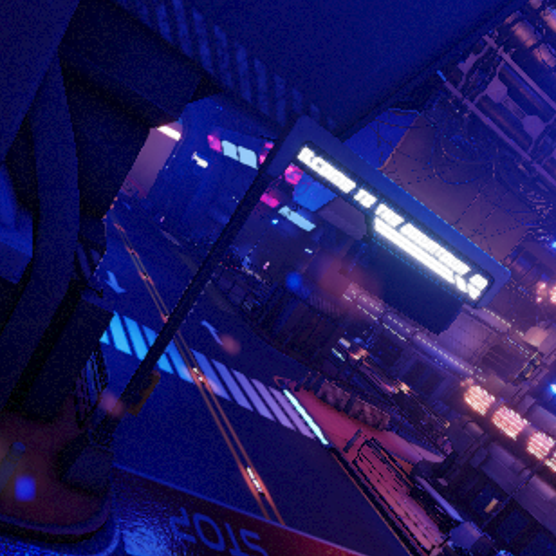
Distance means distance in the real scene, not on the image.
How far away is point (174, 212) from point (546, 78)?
38128 mm

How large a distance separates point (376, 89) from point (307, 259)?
5609 centimetres

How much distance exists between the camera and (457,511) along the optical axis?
21.7 meters

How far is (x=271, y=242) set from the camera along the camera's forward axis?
67.1m

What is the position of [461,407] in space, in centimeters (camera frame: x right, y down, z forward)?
(1579, 1186, 5381)

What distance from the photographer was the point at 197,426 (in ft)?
52.8

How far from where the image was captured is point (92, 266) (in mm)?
10845

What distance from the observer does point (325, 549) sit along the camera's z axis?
13948 millimetres

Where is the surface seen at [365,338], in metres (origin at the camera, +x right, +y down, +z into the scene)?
(8.13, 6.35, 59.20)

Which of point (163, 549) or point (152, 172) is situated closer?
point (163, 549)

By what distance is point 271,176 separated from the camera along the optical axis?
9448mm

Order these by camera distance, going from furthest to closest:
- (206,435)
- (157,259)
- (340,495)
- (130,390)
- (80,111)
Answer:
1. (157,259)
2. (340,495)
3. (206,435)
4. (80,111)
5. (130,390)

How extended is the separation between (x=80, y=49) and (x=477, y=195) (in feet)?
90.6

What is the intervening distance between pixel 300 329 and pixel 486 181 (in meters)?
12.5

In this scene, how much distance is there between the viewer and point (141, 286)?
92.3 feet

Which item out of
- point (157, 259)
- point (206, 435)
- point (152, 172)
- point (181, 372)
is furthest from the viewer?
point (152, 172)

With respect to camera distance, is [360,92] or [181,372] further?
[181,372]

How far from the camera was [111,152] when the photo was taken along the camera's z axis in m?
10.8

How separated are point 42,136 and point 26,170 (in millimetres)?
620

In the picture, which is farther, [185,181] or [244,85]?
[185,181]

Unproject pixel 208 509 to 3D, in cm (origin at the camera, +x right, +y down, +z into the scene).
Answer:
(-156, 515, 1211)

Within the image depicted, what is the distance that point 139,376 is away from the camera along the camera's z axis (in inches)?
382

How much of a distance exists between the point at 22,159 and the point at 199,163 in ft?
147
